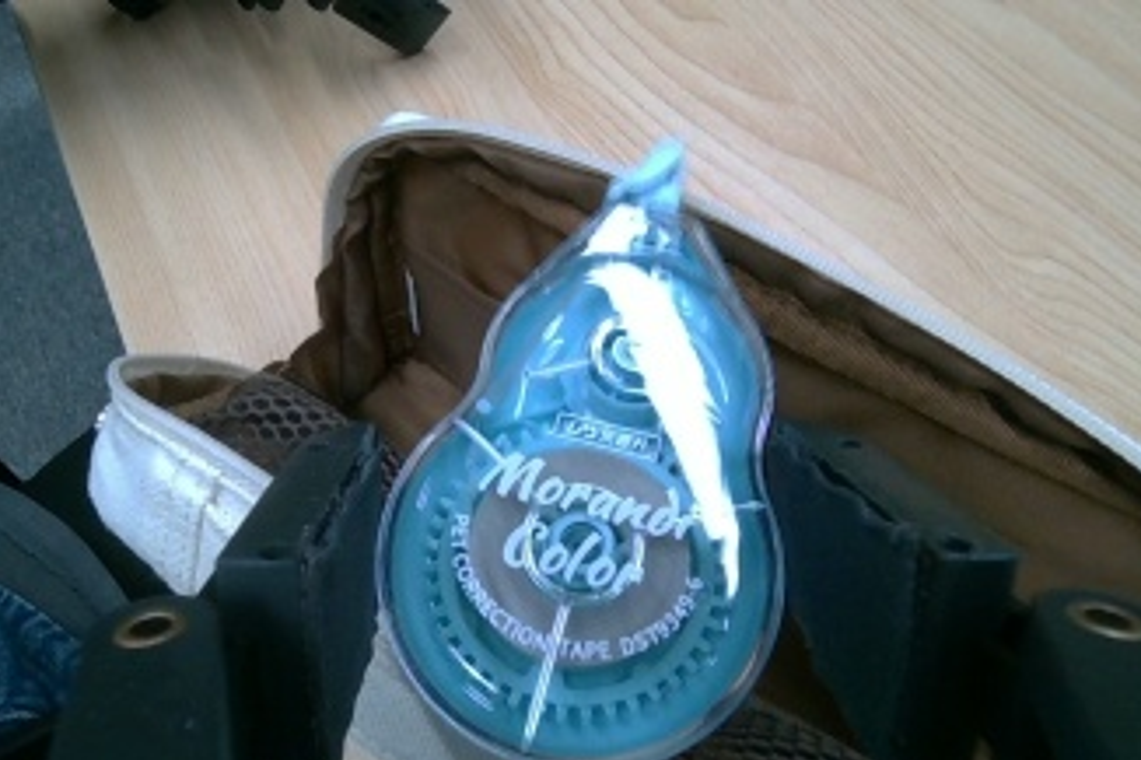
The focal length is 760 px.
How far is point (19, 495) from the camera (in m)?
0.31
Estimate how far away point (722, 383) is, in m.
0.09
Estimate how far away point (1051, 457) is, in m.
0.12
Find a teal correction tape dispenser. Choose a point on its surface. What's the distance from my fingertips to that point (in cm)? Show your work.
Where the fingertips would meet: at (569, 464), depth ≈ 11.2 cm
Teal correction tape dispenser: at (579, 569), depth ≈ 8.2 cm
Ahead = object depth − fingertip depth = 8.2 − 11.2 = -3.0 cm
Right of the fingertips ≈ -0.1 cm
Down from the fingertips ≈ 0.9 cm
Distance = √(ahead² + right² + down²) = √((-3.0)² + (-0.1)² + 0.9²) = 3.1 cm
